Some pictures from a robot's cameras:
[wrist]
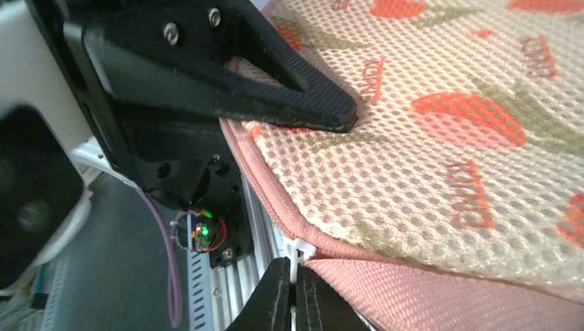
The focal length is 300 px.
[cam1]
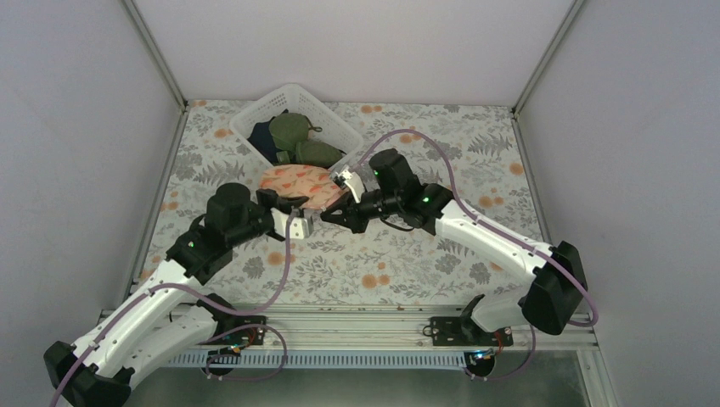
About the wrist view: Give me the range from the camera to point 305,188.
Maybe 83 millimeters.

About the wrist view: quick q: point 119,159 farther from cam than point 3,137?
yes

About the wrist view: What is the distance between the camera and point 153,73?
Looks like 87 millimeters.

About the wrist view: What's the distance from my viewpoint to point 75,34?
Approximately 86 millimeters.

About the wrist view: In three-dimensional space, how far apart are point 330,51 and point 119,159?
About 99 millimeters.

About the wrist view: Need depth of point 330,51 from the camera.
Maybe 114 millimeters.

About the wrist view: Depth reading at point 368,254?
I'd estimate 72 millimeters.

